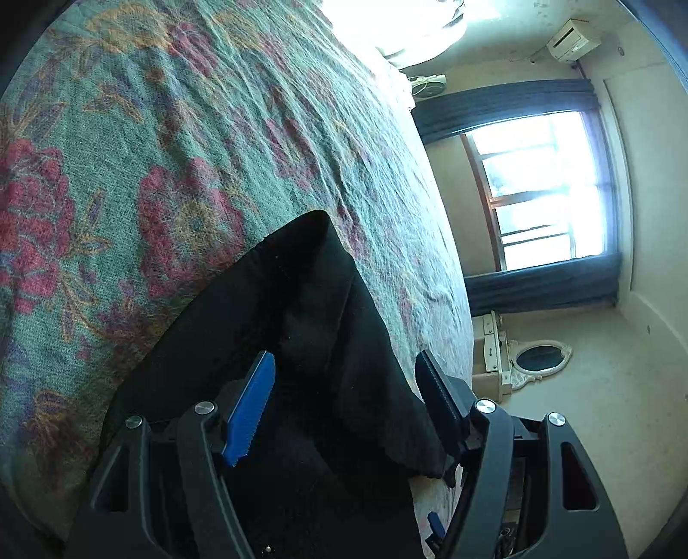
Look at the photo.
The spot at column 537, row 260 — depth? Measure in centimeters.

~279.1 cm

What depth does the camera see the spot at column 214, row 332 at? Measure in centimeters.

~11.3 cm

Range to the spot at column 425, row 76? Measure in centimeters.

~180.6 cm

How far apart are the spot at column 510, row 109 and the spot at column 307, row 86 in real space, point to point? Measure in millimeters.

~3000 mm

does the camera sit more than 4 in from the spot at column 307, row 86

Yes

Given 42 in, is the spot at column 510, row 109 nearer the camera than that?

No

